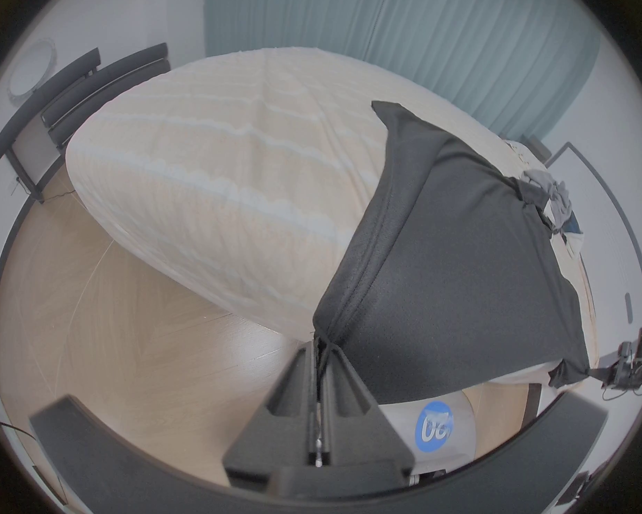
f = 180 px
Prompt: What's the camera depth reading for the spot at pixel (197, 230)?
Response: The spot at pixel (197, 230) sits about 12.2 cm away.

Prompt: Next: depth of the spot at pixel (214, 341) minus depth of the spot at pixel (176, 163).
Response: Approximately 29.8 cm.

Prompt: Depth to the spot at pixel (294, 229), please.
Response: Roughly 12.5 cm from the viewpoint.

Prompt: For this image, determine the depth of the spot at pixel (235, 145).
Response: Roughly 14.2 cm from the viewpoint.

Prompt: How far away does the spot at pixel (383, 143) sit from the point where this was shot?
Response: It's roughly 19.5 cm from the lens.

Prompt: Distance of the spot at pixel (367, 235) from camera < 5 cm?
Response: No

